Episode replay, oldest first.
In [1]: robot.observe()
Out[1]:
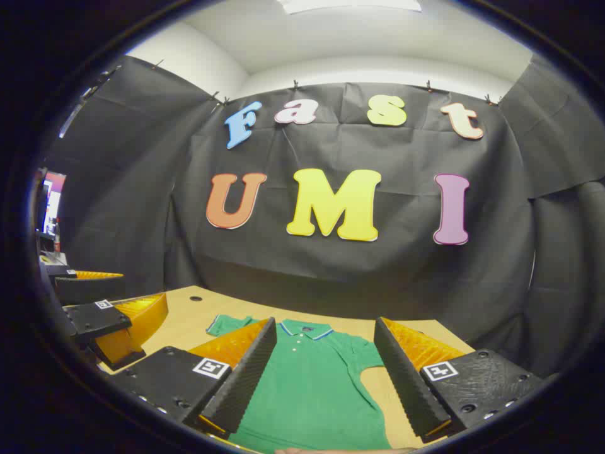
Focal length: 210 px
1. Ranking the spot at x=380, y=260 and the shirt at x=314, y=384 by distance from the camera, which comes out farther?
spot at x=380, y=260
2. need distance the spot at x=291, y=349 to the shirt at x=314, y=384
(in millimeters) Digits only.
161
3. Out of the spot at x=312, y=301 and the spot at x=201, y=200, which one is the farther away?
spot at x=201, y=200
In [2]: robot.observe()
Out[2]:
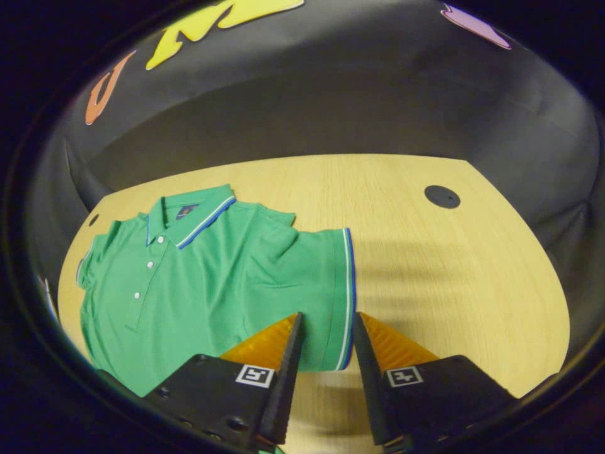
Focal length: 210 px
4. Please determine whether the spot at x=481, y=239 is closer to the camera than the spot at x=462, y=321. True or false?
false
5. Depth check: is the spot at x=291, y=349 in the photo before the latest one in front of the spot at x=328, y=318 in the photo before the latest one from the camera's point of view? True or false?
true
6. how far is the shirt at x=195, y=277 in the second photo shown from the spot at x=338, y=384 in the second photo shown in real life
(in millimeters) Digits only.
168
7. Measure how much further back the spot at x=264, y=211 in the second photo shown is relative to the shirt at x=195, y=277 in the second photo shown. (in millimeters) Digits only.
65
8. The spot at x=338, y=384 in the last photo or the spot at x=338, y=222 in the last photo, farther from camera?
spot at x=338, y=222 in the last photo
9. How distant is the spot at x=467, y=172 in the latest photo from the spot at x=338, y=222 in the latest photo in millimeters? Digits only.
286
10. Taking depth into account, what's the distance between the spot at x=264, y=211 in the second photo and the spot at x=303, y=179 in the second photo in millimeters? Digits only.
89
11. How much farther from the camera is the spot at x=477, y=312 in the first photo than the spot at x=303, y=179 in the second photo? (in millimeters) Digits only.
209
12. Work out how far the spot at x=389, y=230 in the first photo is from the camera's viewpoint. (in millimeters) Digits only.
680
